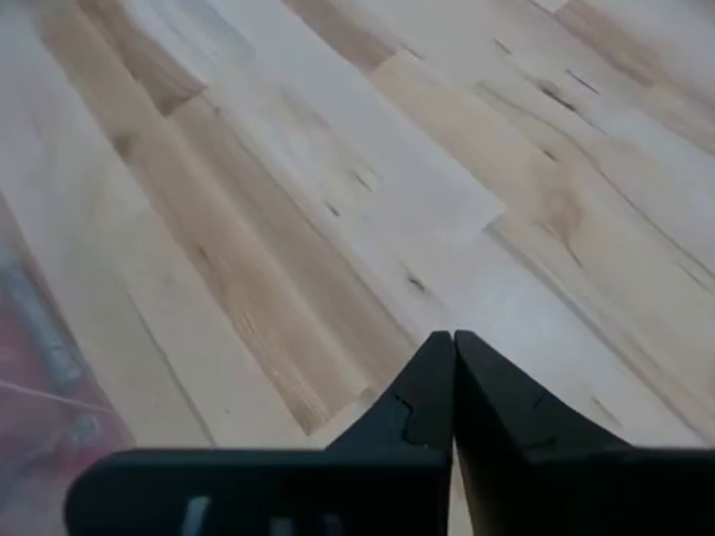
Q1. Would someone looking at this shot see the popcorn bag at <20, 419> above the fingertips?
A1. no

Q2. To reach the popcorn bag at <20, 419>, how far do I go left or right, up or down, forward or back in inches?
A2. left: 9.6, then down: 5.0, then forward: 5.4

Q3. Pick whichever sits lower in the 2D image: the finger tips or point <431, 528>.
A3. point <431, 528>

